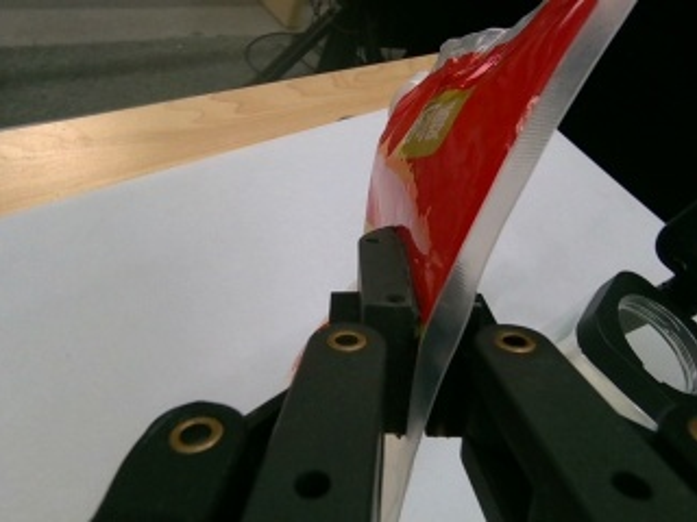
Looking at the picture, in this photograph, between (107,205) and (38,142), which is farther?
(38,142)

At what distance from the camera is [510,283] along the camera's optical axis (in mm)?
350

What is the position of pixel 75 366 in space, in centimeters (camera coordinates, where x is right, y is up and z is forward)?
(-12.1, -4.7, 20.9)

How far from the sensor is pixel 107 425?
0.200m

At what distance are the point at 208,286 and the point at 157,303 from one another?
28 millimetres

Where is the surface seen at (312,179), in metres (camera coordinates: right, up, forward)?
(-0.026, 0.058, 0.339)

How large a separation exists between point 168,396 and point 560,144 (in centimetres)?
46.7

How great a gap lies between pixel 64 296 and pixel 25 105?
120.8cm

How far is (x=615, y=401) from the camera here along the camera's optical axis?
0.749 ft

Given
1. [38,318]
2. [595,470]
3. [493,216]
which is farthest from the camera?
[38,318]

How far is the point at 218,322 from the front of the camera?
0.809 feet

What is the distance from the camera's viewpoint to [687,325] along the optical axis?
256 mm

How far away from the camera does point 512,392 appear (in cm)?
6.3

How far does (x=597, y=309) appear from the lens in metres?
0.234

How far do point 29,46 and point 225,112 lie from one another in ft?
4.138

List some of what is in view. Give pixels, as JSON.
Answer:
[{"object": "red pouch", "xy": [458, 140]}]

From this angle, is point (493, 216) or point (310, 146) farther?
point (310, 146)

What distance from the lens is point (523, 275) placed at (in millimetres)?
360
